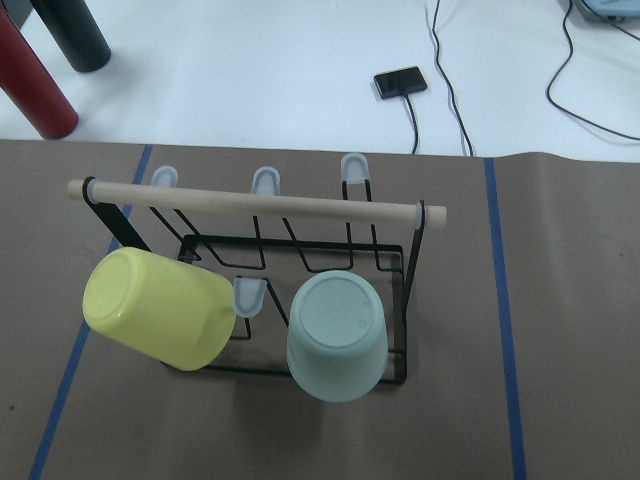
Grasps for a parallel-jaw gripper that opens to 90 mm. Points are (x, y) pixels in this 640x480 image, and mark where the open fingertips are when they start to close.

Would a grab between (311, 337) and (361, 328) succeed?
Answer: No

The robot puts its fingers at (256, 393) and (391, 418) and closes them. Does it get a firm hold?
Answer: No

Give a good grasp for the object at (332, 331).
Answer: [[274, 343], [399, 333]]

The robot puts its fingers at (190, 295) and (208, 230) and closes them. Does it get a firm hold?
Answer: No

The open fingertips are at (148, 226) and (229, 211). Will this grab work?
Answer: No

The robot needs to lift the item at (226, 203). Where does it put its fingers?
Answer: [[192, 253], [269, 193]]

